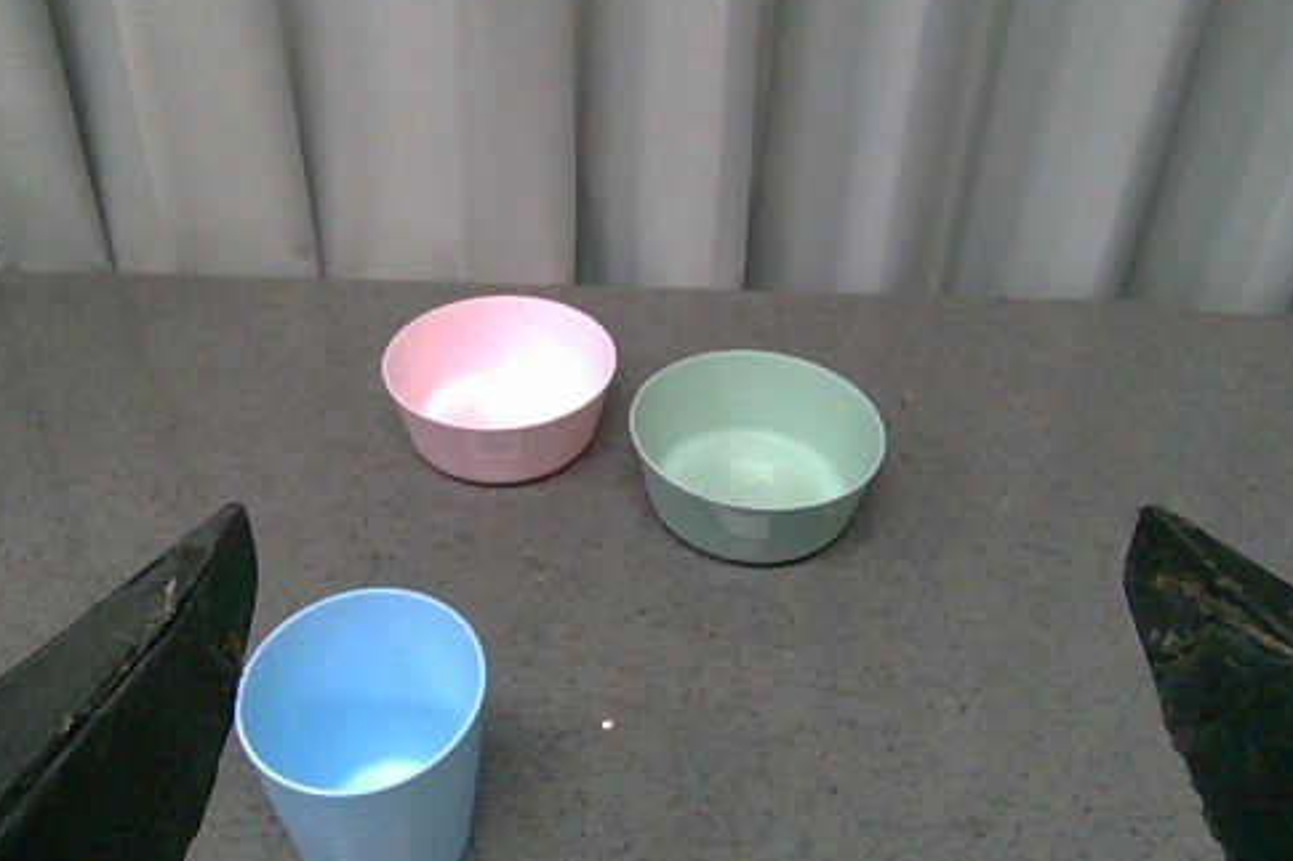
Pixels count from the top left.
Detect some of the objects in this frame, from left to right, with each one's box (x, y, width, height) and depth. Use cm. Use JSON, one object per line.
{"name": "pink bowl", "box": [381, 296, 235, 189], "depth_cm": 59.5}
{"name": "green bowl", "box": [629, 349, 256, 216], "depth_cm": 54.1}

